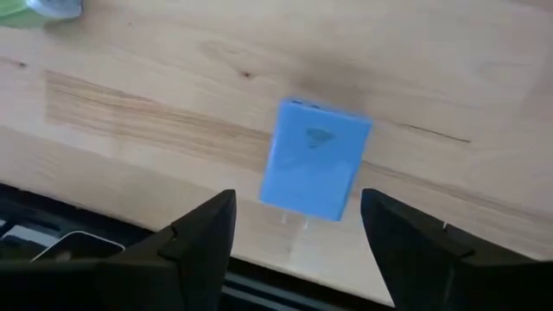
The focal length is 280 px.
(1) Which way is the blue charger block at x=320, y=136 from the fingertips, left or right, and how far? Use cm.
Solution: 1 centimetre to the right
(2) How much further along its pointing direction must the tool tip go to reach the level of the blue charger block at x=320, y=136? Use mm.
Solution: 31 millimetres
